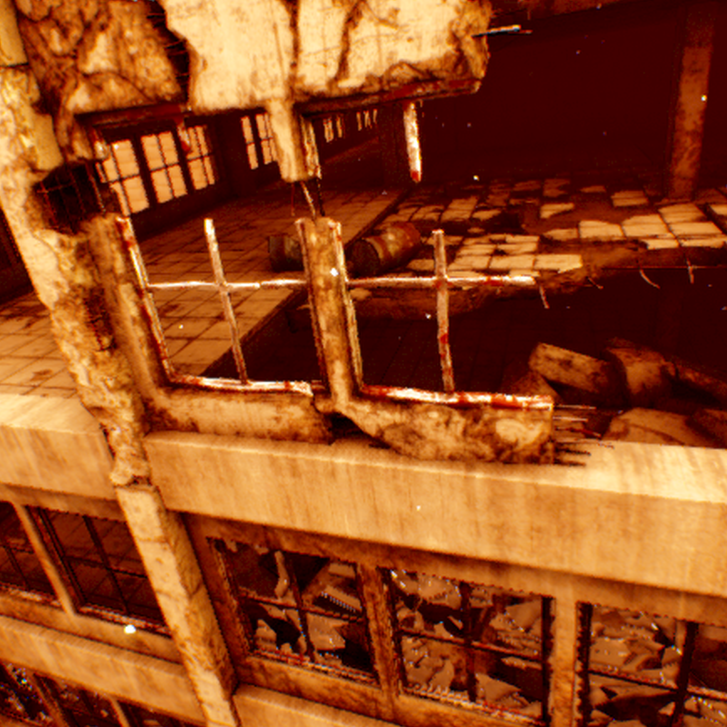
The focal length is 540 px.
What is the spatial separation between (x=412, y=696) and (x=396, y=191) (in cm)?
970

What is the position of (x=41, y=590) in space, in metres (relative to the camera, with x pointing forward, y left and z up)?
(6.25, 3.68, -2.56)

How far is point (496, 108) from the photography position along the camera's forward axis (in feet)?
50.5

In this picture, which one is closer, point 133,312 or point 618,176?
point 133,312

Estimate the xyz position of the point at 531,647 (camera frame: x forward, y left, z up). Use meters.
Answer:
(5.58, -1.65, -2.77)

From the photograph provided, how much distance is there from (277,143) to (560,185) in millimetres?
8983

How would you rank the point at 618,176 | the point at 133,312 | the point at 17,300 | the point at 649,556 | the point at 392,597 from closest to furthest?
the point at 649,556, the point at 133,312, the point at 392,597, the point at 17,300, the point at 618,176

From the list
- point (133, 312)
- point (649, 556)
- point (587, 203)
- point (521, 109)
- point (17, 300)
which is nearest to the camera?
point (649, 556)

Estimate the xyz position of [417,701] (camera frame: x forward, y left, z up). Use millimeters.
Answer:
(4815, -453, -2839)

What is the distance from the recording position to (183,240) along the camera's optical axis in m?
10.2

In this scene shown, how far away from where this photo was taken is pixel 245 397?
3741 millimetres

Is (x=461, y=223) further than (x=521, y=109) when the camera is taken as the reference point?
No

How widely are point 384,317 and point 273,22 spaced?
4419 mm

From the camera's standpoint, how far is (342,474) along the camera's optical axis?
11.8 ft

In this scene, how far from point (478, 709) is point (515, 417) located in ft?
9.67

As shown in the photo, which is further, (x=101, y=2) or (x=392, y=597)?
(x=392, y=597)

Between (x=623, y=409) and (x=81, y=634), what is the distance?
22.9 ft

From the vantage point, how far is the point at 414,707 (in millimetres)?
4848

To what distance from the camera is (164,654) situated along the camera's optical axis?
581 cm

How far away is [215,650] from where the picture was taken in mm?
5163

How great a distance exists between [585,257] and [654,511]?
469cm

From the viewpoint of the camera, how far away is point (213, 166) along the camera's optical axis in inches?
534

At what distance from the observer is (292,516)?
3.96m
